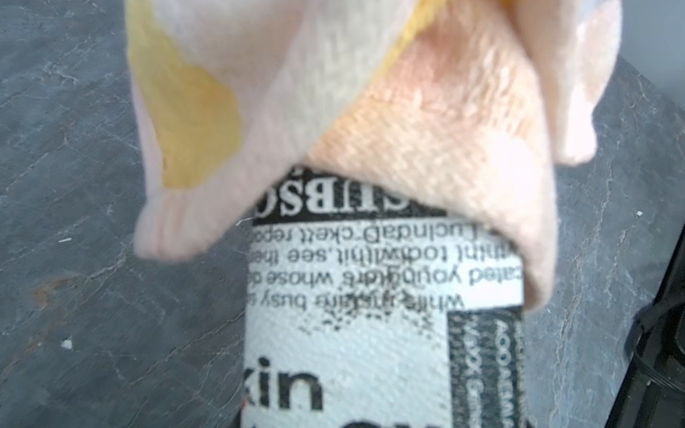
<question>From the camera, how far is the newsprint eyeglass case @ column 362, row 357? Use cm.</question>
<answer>6.2 cm.</answer>
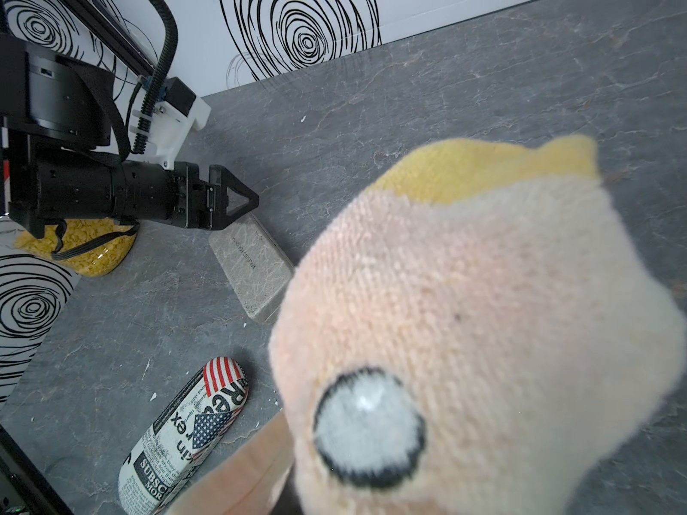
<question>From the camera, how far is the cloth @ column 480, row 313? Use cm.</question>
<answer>5.2 cm.</answer>
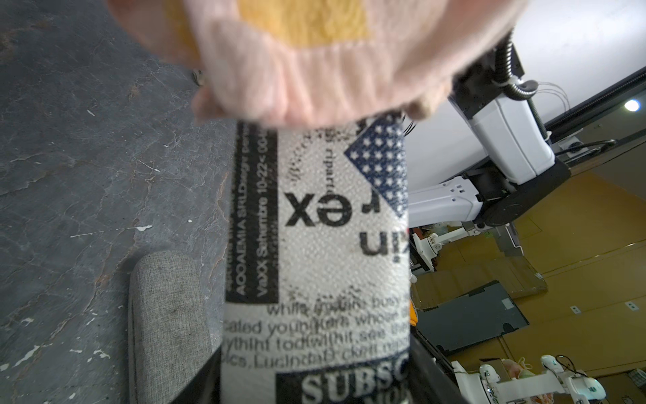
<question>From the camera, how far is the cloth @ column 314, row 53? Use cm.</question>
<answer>5.1 cm.</answer>
